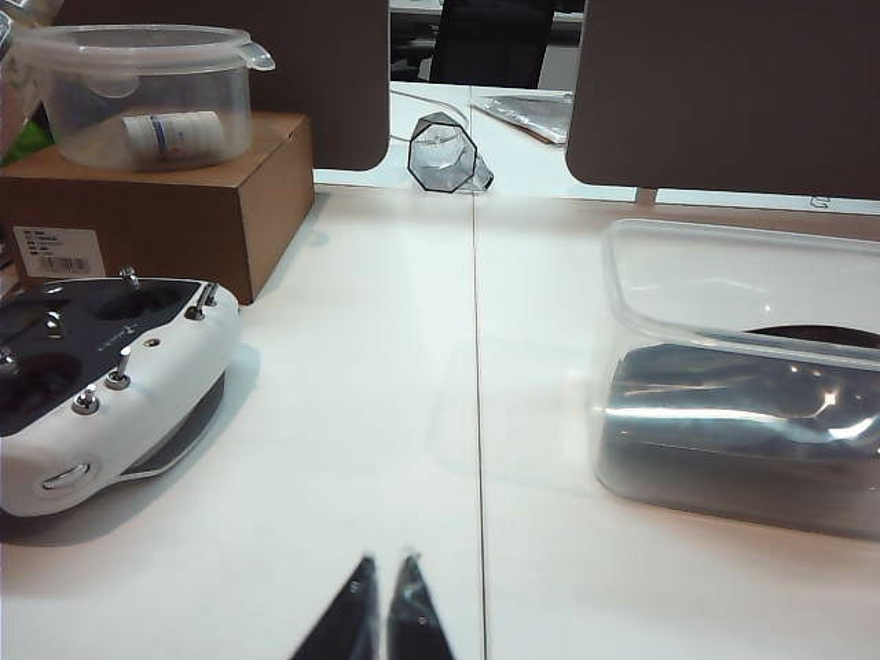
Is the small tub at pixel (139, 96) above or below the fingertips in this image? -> The small tub at pixel (139, 96) appears above the fingertips in the image.
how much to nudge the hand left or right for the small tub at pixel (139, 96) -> 19.7 cm left or so.
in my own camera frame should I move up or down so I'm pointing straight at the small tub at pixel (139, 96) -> Up, in the camera frame.
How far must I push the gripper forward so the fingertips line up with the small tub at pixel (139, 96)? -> Approx. 36.3 cm.
